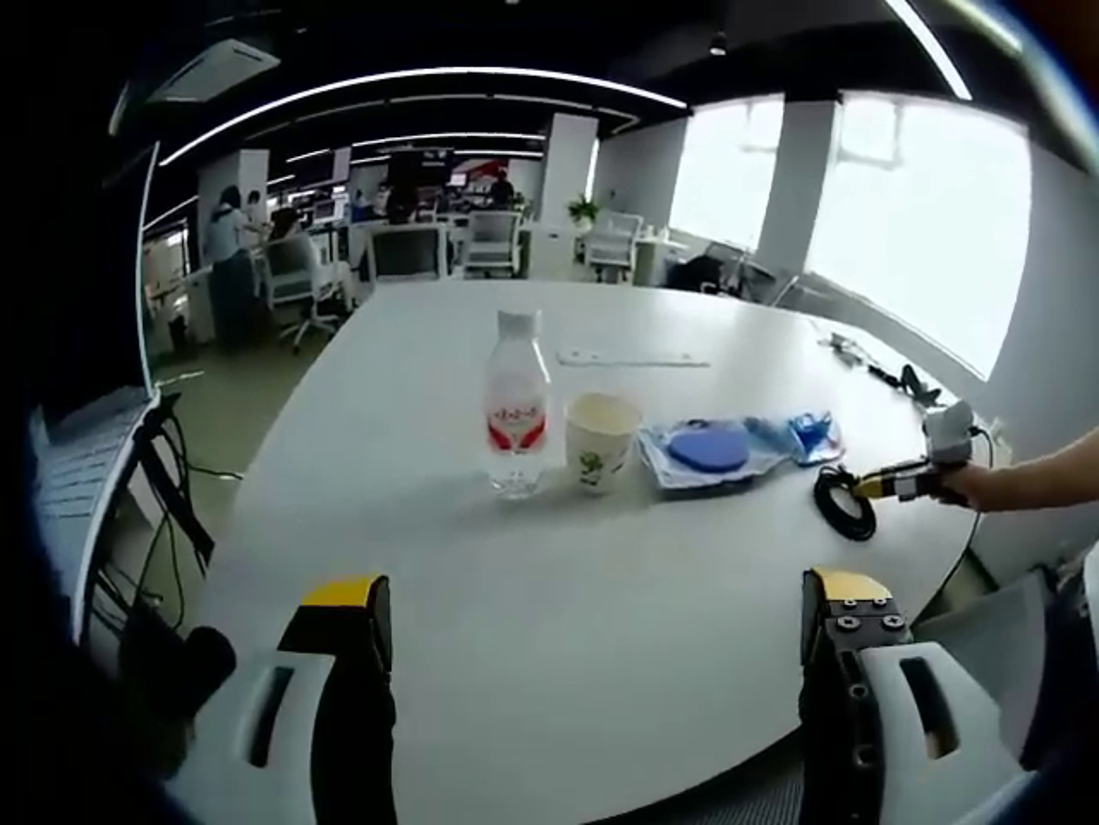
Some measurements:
length the paper cup please
Give it in cm.
9.3 centimetres
I'm wondering how far the blue disc @ column 708, row 451 is from the paper cup @ column 608, row 437. Give it in cm.
16.7 centimetres
The paper cup less wide than 13 centimetres? Write 1 for yes and 0 for no.
1
Which is further into the scene, the paper cup or the blue disc?
the blue disc
